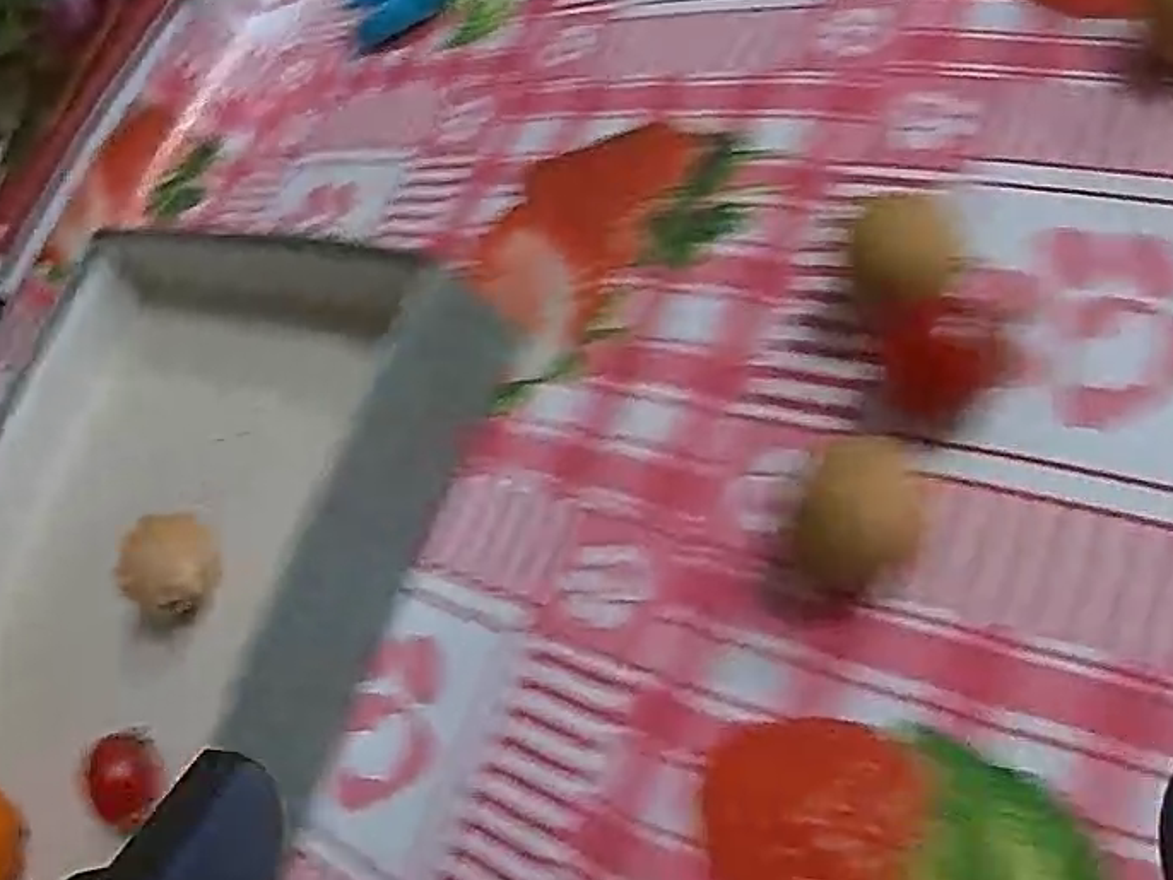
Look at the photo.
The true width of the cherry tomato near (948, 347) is 1 inch.
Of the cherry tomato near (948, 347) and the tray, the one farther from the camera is the tray.
